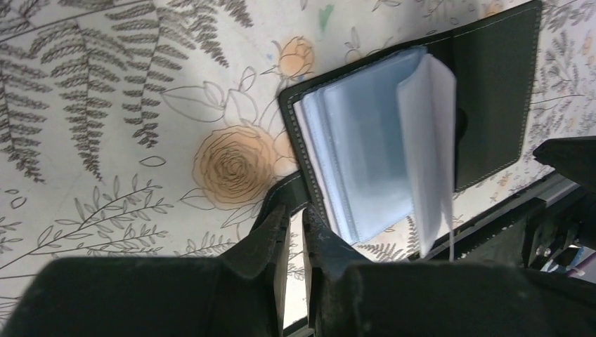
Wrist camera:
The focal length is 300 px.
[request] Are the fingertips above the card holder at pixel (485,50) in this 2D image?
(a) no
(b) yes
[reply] (a) no
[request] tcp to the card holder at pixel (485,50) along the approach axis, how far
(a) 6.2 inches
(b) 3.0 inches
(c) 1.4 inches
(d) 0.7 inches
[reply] (b) 3.0 inches
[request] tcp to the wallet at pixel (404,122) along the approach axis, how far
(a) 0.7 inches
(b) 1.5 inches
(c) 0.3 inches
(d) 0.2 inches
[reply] (b) 1.5 inches
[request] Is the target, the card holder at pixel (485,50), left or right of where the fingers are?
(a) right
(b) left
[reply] (a) right
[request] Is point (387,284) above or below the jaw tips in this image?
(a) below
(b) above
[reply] (a) below
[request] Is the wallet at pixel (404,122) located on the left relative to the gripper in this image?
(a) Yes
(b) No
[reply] (b) No
